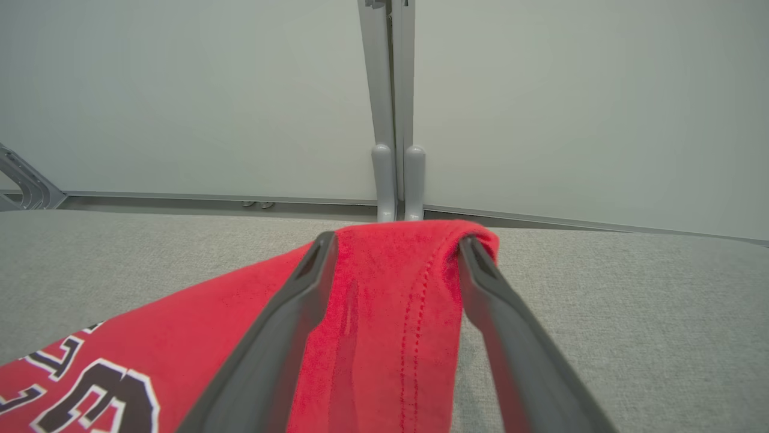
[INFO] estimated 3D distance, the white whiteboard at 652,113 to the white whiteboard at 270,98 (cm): 63.9
